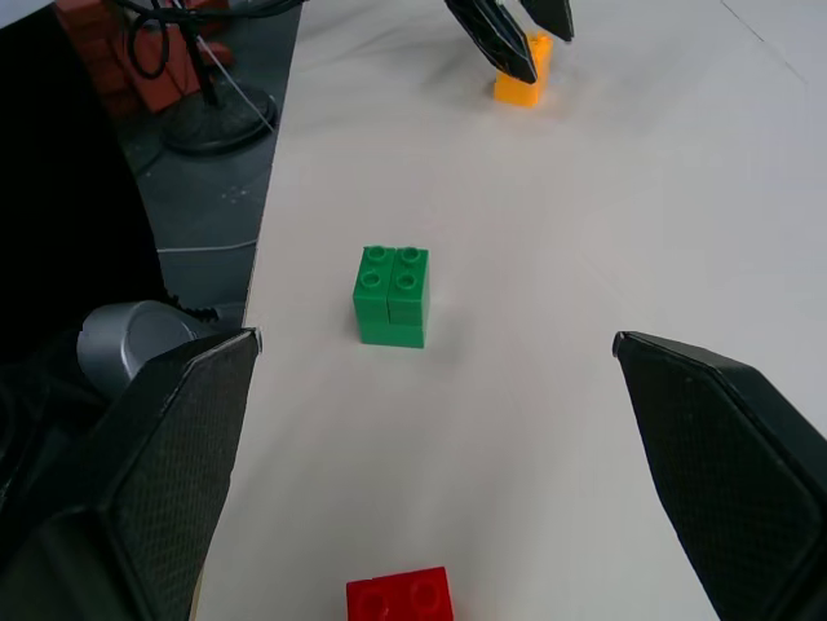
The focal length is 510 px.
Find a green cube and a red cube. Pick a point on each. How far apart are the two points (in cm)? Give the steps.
Green cube: at (392, 298), depth: about 20.9 cm
Red cube: at (402, 597), depth: about 13.7 cm
Difference across the image: about 8.3 cm
Depth difference = 20.9 - 13.7 = 7.2 cm
Distance = sqrt(difference across the image^2 + depth difference^2) = sqrt(8.3^2 + 7.2^2) = 11.0 cm
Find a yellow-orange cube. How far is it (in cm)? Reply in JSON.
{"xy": [517, 89], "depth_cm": 34.1}
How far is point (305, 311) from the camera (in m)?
0.26
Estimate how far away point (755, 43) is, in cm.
38.8
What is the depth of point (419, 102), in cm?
36.2
